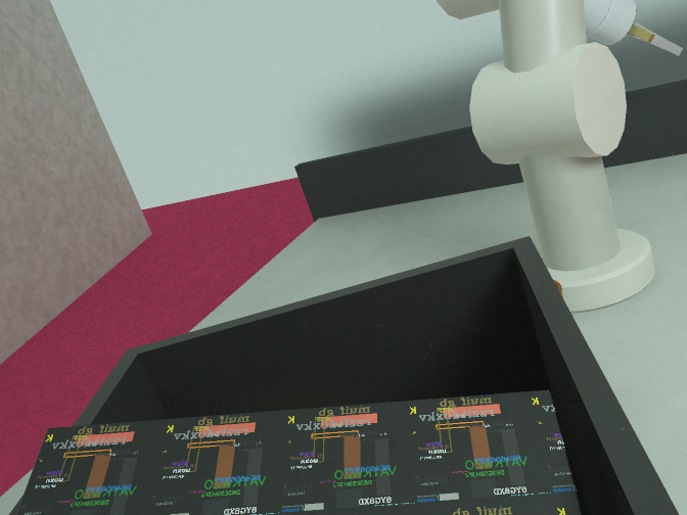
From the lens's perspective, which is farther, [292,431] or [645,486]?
[292,431]

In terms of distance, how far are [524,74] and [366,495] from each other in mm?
506

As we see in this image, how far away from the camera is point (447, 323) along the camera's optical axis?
1.706 ft

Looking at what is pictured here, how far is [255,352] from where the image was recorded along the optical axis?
1.760ft

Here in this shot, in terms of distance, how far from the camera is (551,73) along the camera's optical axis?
0.676 m

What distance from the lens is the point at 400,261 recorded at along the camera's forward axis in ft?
3.425

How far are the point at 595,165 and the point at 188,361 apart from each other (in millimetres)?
430

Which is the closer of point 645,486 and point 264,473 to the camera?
point 645,486

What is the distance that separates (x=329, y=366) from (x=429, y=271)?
0.331 feet

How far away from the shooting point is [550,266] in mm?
772

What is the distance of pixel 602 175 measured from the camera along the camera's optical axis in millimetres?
731

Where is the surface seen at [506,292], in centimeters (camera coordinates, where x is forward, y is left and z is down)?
(50.9, -11.2, 2.4)

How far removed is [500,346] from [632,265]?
272 millimetres

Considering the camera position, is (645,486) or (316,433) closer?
(645,486)

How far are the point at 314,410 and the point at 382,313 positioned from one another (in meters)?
0.192

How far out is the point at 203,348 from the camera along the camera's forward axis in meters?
0.538

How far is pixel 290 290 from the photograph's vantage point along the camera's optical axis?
1.076 m

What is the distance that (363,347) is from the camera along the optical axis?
0.530 m

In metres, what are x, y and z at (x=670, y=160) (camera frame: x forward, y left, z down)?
(1.066, -0.474, -0.140)

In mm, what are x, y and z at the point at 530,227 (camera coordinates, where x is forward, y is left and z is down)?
(1002, -252, -41)

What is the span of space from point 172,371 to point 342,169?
82.2cm
